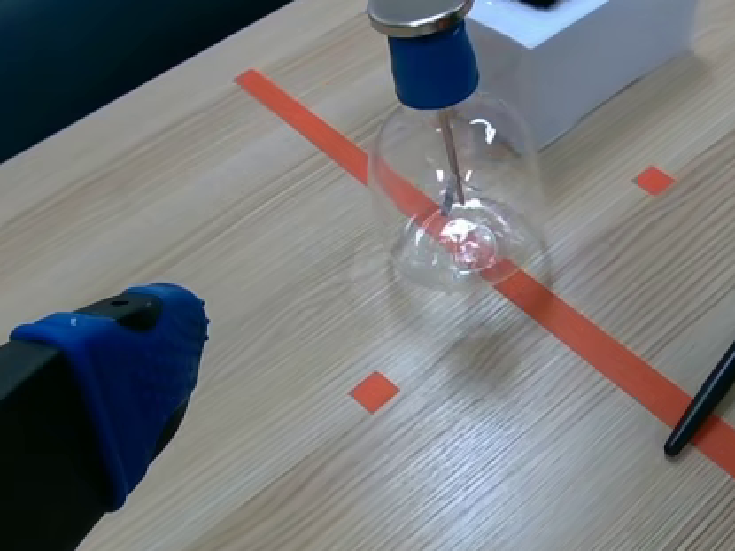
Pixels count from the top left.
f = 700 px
Which of the two, the point at (335,142) or the point at (434,456), is further from the camera?
=> The point at (335,142)
Which of the two, the point at (711,534) or the point at (213,452), is further from the camera?
=> The point at (213,452)
Which of the two, the point at (629,0) or the point at (362,509), is further from the camera?
=> The point at (629,0)
Please give distance of the point at (711,534) from the point at (213,452). Use metres.
=> Approx. 0.242 m
Estimate the distance from the camera to the point at (606,117). Use metres.
=> Approx. 0.468 m
